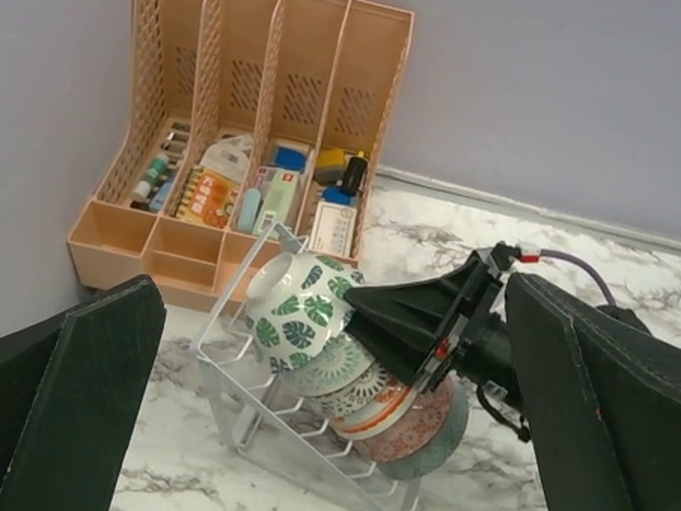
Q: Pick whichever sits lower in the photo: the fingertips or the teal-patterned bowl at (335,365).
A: the teal-patterned bowl at (335,365)
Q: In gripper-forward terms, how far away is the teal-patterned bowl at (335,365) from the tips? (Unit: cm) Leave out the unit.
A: 13.5
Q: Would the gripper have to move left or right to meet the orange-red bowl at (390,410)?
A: right
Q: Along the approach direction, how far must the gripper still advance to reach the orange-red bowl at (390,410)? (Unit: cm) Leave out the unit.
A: 11.8
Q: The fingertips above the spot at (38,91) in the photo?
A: no
